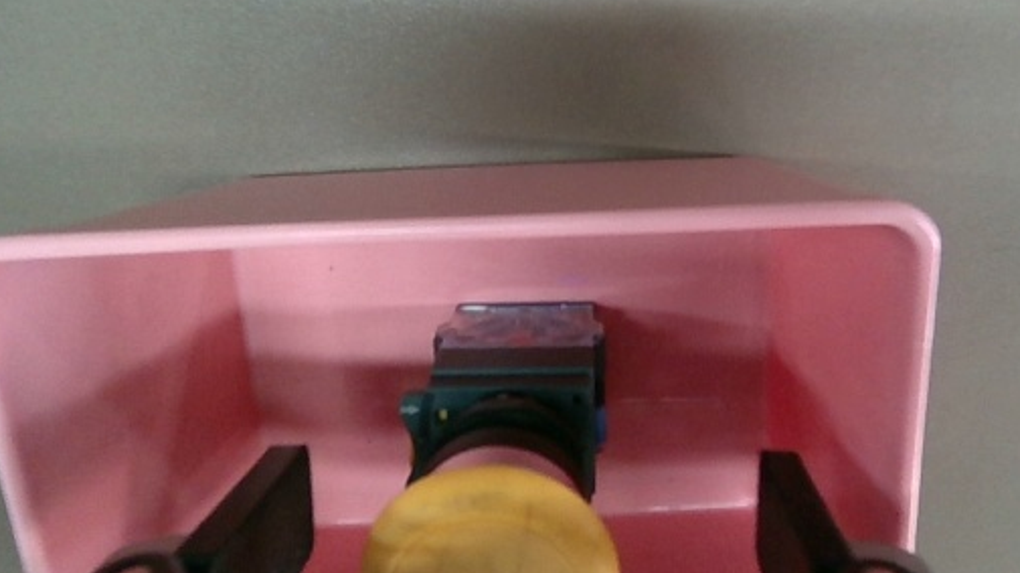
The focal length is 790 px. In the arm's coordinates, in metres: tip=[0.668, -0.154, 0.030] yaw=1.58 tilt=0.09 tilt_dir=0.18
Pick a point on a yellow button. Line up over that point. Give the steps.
Yellow button: pixel (492, 569)
Where the gripper would land: (542, 472)
Gap right in the picture ≈ -0.005 m
Gap up in the picture ≈ 0.016 m (measured parallel to the ground, though from here the point appears below the landing spot)
Picture right, in the arm's axes = (cos(yaw), sin(yaw)) = (cos(1.58), sin(1.58)) = (-0.009, 1.000)
Picture up, in the arm's axes = (-sin(yaw), cos(yaw)) = (-1.000, -0.009)
Move = gap right · picture right + gap up · picture up = -0.005 · (-0.009, 1.000) + 0.016 · (-1.000, -0.009) = (-0.016, -0.005) m
Target = tip + move = (0.668, -0.154) + (-0.016, -0.005) = (0.652, -0.159) m
Length of the move = √((-0.016)² + (-0.005)²) = 0.017 m
Lined up before the move (within 0.02 m)? 0.017 < 0.02, so yes
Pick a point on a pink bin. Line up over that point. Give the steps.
Pink bin: pixel (853, 306)
Where the gripper would land: (542, 472)
Gap right in the picture ≈ 0.058 m
Gap up in the picture ≈ 0.040 m
Picture right, in the arm's axes = (cos(yaw), sin(yaw)) = (cos(1.58), sin(1.58)) = (-0.009, 1.000)
Picture up, in the arm's axes = (-sin(yaw), cos(yaw)) = (-1.000, -0.009)
Move = gap right · picture right + gap up · picture up = 0.058 · (-0.009, 1.000) + 0.040 · (-1.000, -0.009) = (-0.041, 0.058) m
Target = tip + move = (0.668, -0.154) + (-0.041, 0.058) = (0.627, -0.096) m
Length of the move = √((-0.041)² + 0.058²) = 0.071 m
Lined up before the move (within 0.02 m)? 0.071 ≥ 0.02, so no
